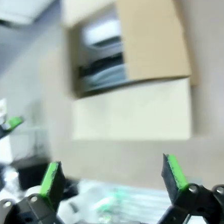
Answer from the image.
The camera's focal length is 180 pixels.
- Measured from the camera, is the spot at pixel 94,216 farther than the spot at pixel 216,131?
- Yes.
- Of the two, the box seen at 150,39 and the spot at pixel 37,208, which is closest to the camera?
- The spot at pixel 37,208.
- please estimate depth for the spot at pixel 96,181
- 66.5 centimeters.
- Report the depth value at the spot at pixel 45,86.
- 86.3 centimeters.
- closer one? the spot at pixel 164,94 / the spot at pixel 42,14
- The spot at pixel 164,94.
